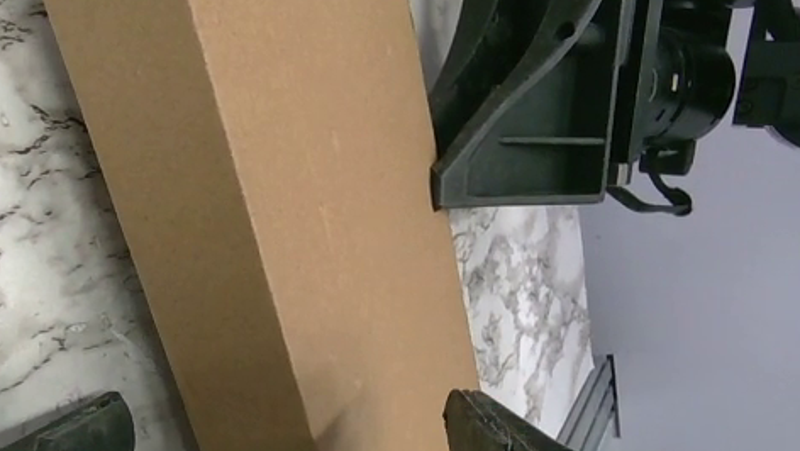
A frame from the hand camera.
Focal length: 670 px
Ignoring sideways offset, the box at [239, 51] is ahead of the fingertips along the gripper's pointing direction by 39 mm.
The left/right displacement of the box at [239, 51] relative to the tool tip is 8 mm to the left.
